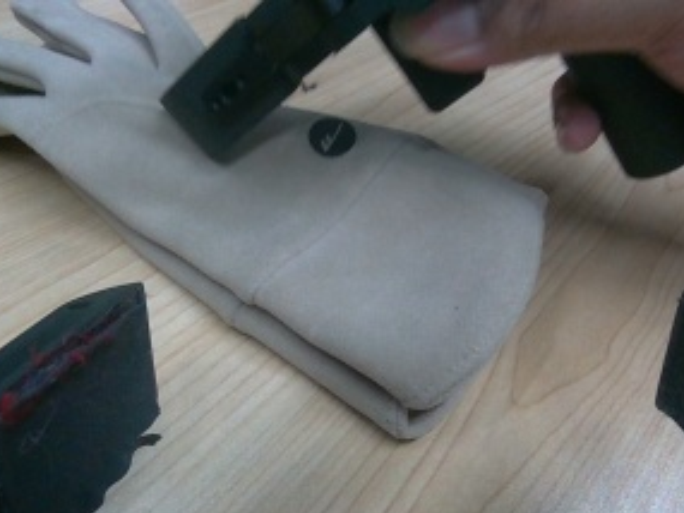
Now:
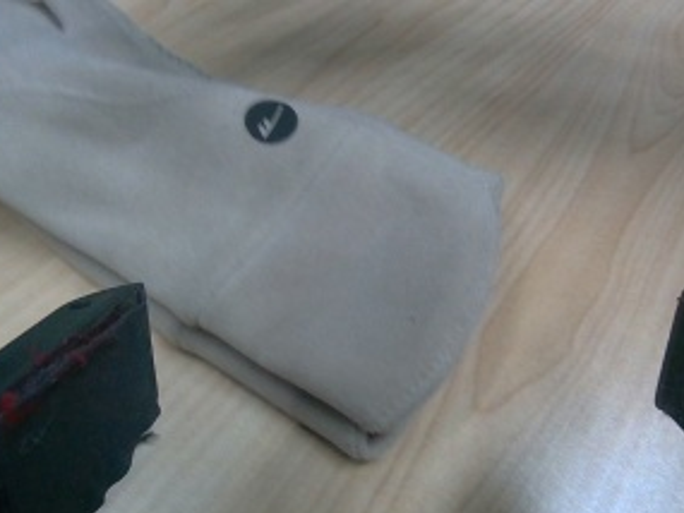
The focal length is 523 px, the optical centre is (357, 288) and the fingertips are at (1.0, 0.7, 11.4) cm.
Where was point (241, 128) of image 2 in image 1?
[305, 142]
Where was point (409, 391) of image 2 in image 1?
[451, 370]
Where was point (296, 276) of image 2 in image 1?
[347, 266]
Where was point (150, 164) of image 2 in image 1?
[222, 168]
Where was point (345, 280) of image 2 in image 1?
[393, 272]
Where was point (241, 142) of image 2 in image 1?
[304, 154]
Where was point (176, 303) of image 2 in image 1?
[235, 281]
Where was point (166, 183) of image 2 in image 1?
[236, 184]
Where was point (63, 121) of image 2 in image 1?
[151, 128]
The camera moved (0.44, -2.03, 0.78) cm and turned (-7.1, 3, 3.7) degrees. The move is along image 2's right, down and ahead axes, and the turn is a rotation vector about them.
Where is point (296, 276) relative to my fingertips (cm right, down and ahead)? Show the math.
In image 1: (347, 266)
Lens distortion: small
Without the rotation = (347, 266) rotated by (7.1, -3, -3.7) degrees = (316, 202)
Disparity in y = 202 - 276 = -74 px
Pixels from centre = 202 - 288 = -86 px
Depth = (focal length × move down - pixels from centre × move ahead) / disparity = (523 × (-2.03) - (-86) × 0.78) / (-74) = (-1061.69 - (-67.08)) / (-74) = -994.61 / (-74) = 13.4 cm
Right of the camera = (x - centre x) × depth / focal length = (296 - 357) × 13.4 / 523 = -1.6 cm
Down from the camera = (y - centre y) × depth / focal length = (276 - 288) × 13.4 / 523 = -0.3 cm
From the fingertips = (right, down, depth) - fingertips = (-1.6, -0.3, 13.4) - (1.0, 0.7, 11.4) = (-2.6, -1.0, 2.0) cm
If I closed now, would that point be between the fingertips? no
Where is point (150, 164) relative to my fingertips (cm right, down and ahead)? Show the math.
In image 1: (222, 168)
Lens distortion: small
Without the rotation = (222, 168) rotated by (7.1, -3, -3.7) degrees = (177, 105)
Disparity in y = 105 - 164 = -59 px
Pixels from centre = 105 - 288 = -183 px
Depth = (focal length × move down - pixels from centre × move ahead) / disparity = (523 × (-2.03) - (-183) × 0.78) / (-59) = (-1061.69 - (-142.74)) / (-59) = -918.95 / (-59) = 15.6 cm
Right of the camera = (x - centre x) × depth / focal length = (150 - 357) × 15.6 / 523 = -6.2 cm
Down from the camera = (y - centre y) × depth / focal length = (164 - 288) × 15.6 / 523 = -3.7 cm
From the fingertips = (right, down, depth) - fingertips = (-6.2, -3.7, 15.6) - (1.0, 0.7, 11.4) = (-7.2, -4.4, 4.2) cm
If I closed now, would that point be between the fingertips? no
